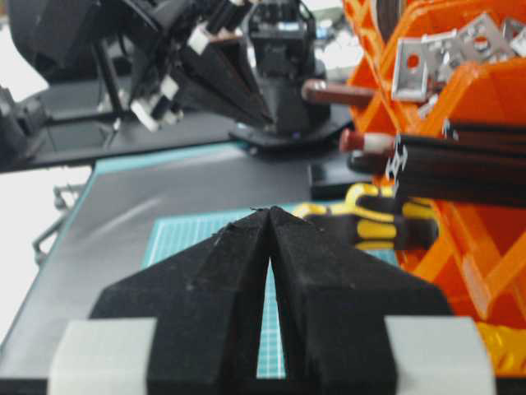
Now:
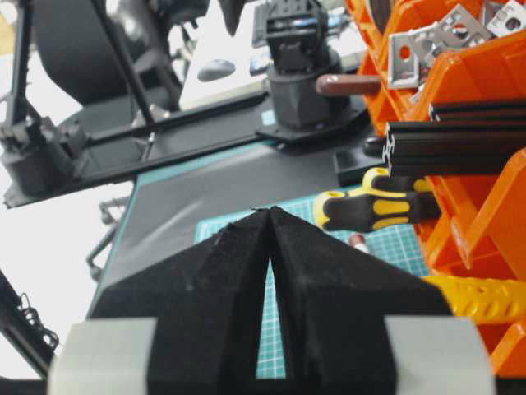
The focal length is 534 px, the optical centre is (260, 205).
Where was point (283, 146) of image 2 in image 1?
[255, 152]
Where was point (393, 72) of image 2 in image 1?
[398, 82]
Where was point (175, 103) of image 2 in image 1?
[146, 92]
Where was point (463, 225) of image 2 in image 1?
[481, 266]
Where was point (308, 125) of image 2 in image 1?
[284, 133]
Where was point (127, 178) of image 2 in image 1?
[85, 164]
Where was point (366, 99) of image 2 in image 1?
[353, 112]
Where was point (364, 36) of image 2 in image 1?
[363, 43]
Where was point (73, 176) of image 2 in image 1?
[26, 154]
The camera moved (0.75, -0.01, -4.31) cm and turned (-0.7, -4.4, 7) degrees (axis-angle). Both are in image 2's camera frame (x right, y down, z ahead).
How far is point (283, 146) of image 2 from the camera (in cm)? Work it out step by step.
Same point in image 1: (255, 152)
Lens distortion: small
Corrected for the turn = (255, 152) rotated by (0.7, 4.4, -7) degrees = (289, 144)
Shift in x = 289 - 283 = 6 px, too small to triangulate
Estimated depth ≈ 80.6 cm
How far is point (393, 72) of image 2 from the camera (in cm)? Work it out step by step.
Same point in image 1: (398, 82)
Lens distortion: small
Corrected for the turn = (398, 82) rotated by (0.7, 4.4, -7) degrees = (426, 53)
Shift in x = 426 - 393 = 33 px
Pixels from centre = 426 - 260 = 166 px
Depth = (focal length * move right - pixels from centre * move ahead) / shift = (534 * 0.75 - 166 * (-4.31)) / 33 = (400.5 - (-715.46)) / 33 = 1115.96 / 33 = 33.8 cm
